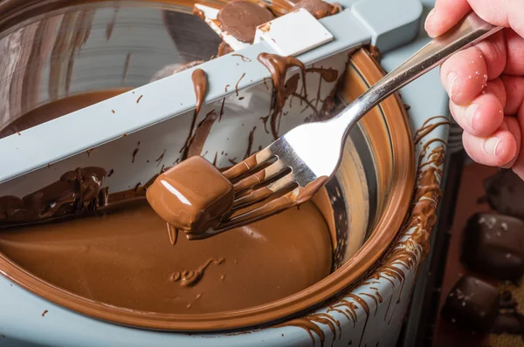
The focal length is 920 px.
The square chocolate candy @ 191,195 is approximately 3 cm in width.
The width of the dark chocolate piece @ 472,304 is 3 cm.
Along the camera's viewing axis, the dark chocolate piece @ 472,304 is 46 cm out.
